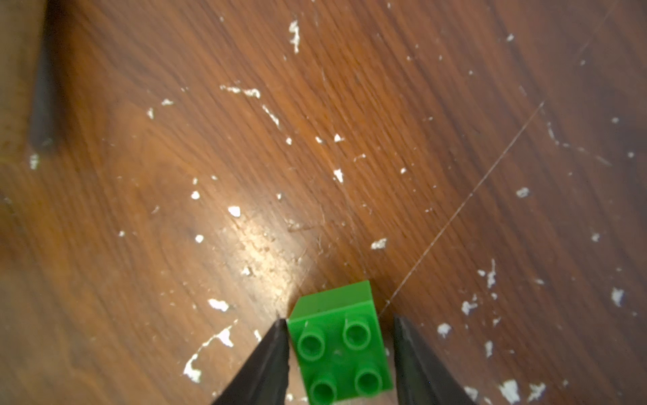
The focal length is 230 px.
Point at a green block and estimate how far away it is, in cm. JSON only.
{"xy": [333, 326], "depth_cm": 8.0}
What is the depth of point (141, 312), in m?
0.104
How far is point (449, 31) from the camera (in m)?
0.091
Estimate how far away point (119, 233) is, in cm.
10.3
